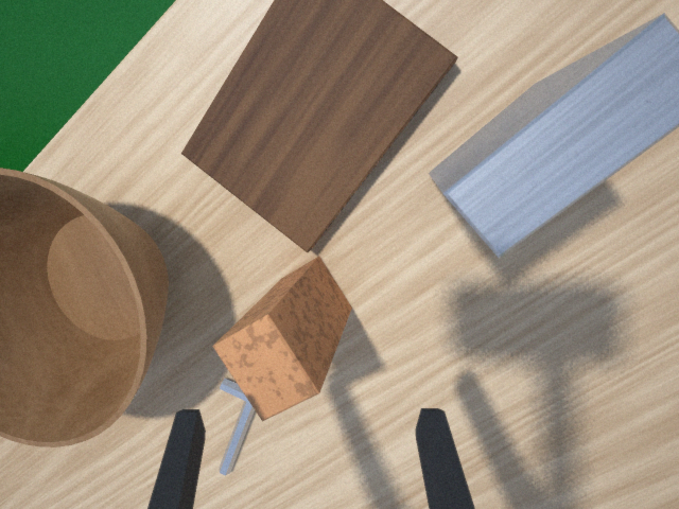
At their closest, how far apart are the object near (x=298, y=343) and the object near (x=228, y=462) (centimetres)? 5 centimetres
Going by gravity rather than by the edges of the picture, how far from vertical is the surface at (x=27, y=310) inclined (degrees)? 25°
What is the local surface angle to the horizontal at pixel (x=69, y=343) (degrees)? 65°
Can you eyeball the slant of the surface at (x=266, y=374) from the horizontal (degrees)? 0°
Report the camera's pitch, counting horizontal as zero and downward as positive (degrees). 75°
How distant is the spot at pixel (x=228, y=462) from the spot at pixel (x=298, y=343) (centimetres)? 14 centimetres
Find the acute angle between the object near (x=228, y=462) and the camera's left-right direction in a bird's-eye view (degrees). 68°
